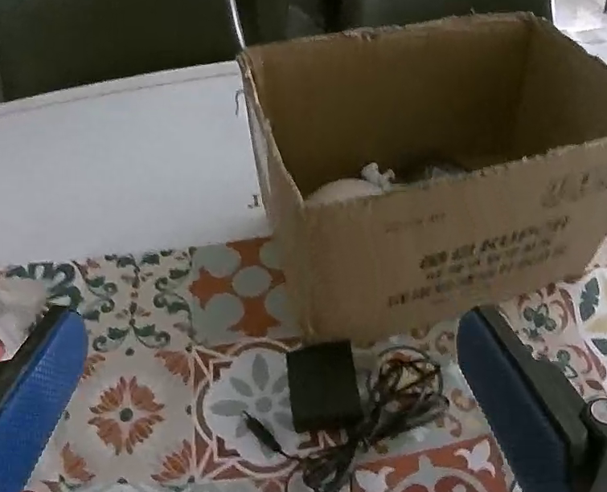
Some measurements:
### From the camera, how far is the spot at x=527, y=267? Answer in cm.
The spot at x=527, y=267 sits about 30.7 centimetres away.

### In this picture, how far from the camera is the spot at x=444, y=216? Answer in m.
That's 0.236 metres.

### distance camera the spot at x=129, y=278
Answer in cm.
The depth is 37.9 centimetres.

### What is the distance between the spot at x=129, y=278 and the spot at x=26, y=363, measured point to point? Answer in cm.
About 30.5 centimetres, straight-line.

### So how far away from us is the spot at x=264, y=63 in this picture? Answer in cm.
Around 30.5 centimetres.

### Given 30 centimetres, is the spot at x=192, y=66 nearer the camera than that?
No

